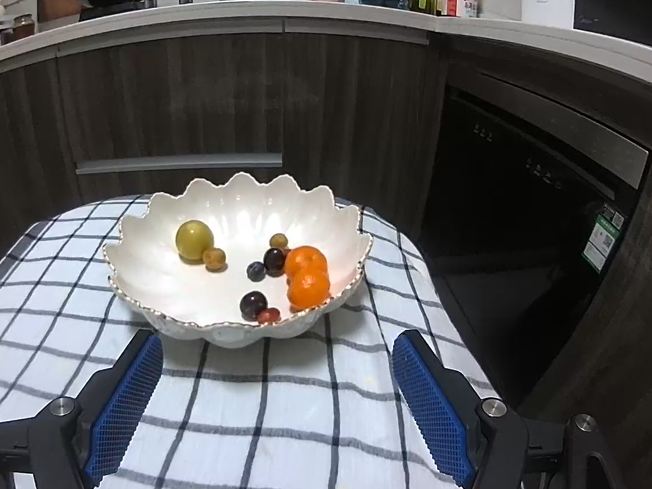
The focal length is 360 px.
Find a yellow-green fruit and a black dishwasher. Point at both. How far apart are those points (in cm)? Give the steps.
Yellow-green fruit: pixel (193, 238), depth ≈ 41.2 cm
Black dishwasher: pixel (535, 189), depth ≈ 47.2 cm
Gap in the image plane ≈ 52.4 cm
Depth gap = 47.2 - 41.2 = 6.0 cm
Total distance = sqrt(gap in the image plane^2 + depth gap^2) = sqrt(52.4^2 + 6.0^2) = 52.7 cm
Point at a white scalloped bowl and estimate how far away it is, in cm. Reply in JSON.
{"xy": [186, 301], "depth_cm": 37.1}
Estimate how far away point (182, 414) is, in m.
0.26
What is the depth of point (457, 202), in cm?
76.2
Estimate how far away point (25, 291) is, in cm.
36.9
